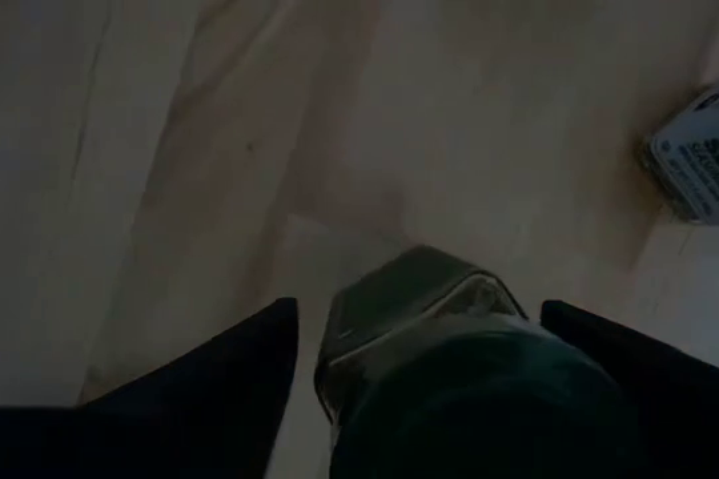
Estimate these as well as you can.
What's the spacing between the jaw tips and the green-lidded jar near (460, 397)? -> around 4.6 cm
